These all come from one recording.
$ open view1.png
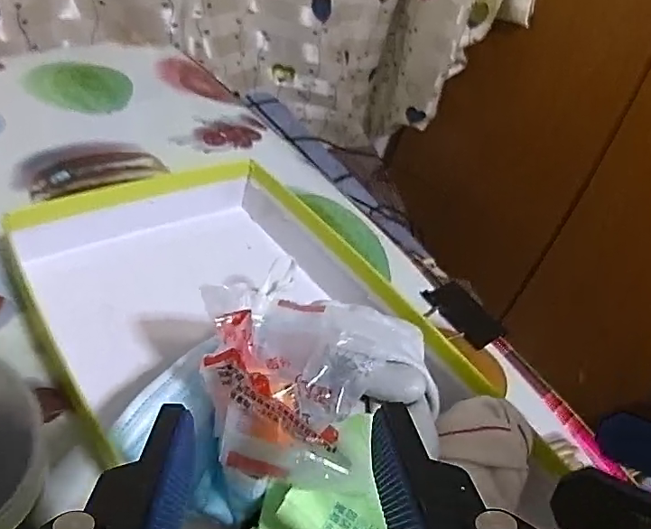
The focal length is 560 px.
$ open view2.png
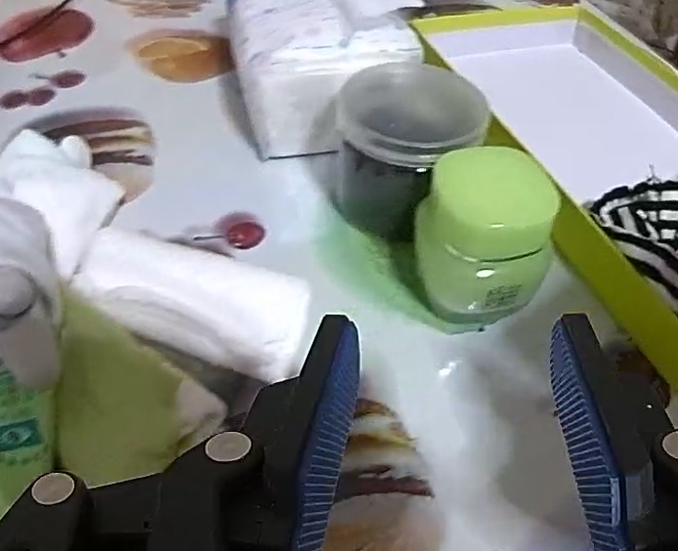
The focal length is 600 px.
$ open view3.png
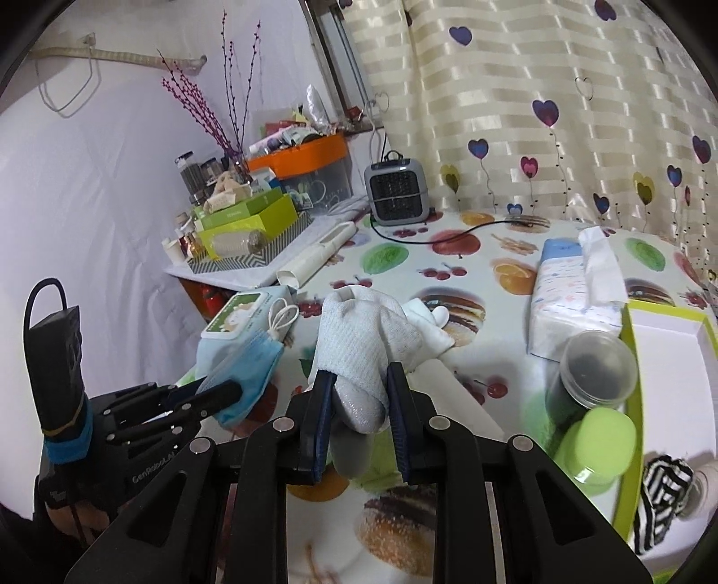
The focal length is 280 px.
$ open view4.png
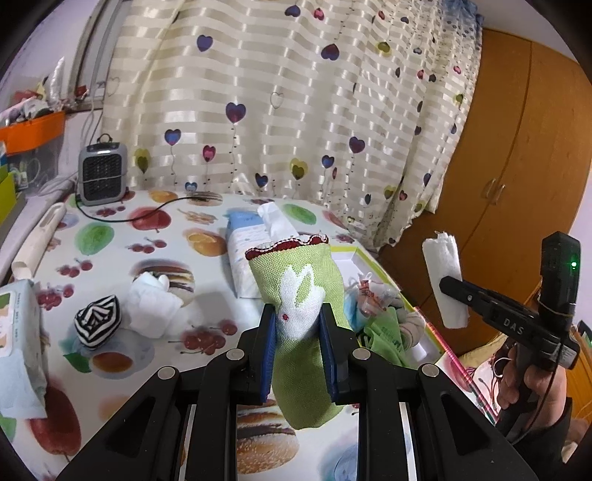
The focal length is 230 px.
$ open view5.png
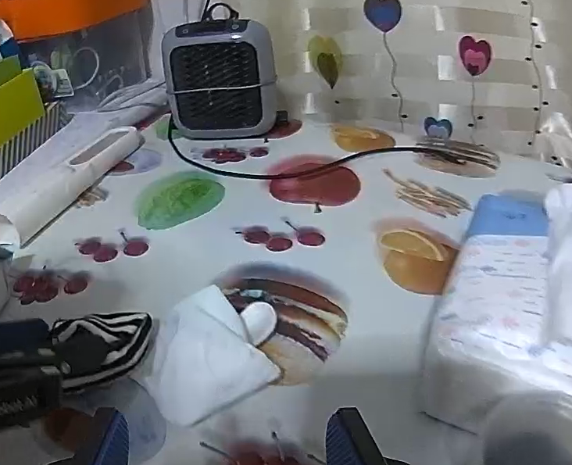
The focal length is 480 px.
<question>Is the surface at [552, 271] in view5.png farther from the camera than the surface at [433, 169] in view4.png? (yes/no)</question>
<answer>no</answer>
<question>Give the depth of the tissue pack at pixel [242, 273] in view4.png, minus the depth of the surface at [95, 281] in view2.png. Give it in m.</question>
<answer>0.044 metres</answer>
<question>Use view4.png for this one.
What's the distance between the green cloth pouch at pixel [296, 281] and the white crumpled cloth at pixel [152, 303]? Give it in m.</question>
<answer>about 0.190 metres</answer>
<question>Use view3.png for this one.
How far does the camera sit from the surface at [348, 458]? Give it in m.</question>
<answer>about 0.105 metres</answer>
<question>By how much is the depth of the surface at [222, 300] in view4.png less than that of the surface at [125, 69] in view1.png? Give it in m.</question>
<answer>0.149 metres</answer>
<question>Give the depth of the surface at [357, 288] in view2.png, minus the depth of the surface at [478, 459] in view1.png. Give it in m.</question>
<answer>0.080 metres</answer>
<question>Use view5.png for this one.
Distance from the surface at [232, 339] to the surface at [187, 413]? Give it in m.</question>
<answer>about 0.044 metres</answer>
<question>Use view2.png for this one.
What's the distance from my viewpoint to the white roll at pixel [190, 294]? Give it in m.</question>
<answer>about 0.235 metres</answer>
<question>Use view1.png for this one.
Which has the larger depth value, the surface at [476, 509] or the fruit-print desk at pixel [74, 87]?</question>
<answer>the fruit-print desk at pixel [74, 87]</answer>
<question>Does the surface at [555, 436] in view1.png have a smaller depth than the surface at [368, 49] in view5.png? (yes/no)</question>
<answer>yes</answer>
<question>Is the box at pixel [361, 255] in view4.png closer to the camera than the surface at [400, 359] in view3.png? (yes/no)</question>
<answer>no</answer>
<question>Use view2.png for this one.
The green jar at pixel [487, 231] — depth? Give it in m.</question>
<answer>about 0.214 metres</answer>
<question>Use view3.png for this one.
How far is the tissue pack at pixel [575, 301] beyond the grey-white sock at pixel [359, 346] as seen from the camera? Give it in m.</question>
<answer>about 0.067 metres</answer>
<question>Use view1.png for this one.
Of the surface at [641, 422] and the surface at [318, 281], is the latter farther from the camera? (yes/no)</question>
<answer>yes</answer>
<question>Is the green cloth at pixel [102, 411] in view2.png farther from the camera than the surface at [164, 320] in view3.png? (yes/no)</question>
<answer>no</answer>
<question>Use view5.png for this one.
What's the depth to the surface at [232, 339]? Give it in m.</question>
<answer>about 0.240 metres</answer>
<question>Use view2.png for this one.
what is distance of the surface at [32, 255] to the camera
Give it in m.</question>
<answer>about 0.190 metres</answer>
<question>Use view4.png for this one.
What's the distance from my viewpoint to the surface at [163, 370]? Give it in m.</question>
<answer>about 0.066 metres</answer>
